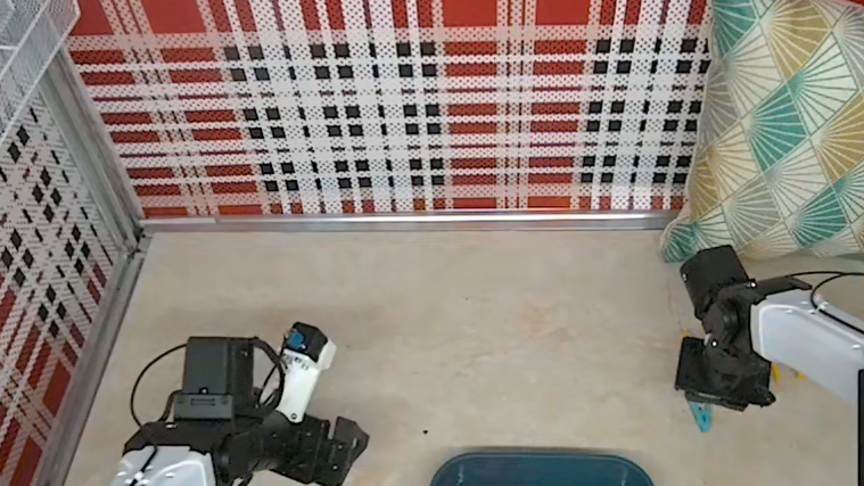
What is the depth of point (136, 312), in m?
1.145
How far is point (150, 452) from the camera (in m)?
0.620
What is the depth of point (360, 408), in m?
1.042
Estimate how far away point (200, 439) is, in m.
0.642
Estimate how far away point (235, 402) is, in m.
0.729
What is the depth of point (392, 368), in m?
1.083
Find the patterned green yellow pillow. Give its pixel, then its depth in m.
(840, 134), 0.964 m
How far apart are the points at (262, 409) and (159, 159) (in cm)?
57.9
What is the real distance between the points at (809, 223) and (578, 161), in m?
0.350
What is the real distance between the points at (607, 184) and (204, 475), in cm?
82.4
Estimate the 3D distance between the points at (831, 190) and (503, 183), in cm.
47.6
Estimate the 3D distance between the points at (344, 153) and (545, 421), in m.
0.491
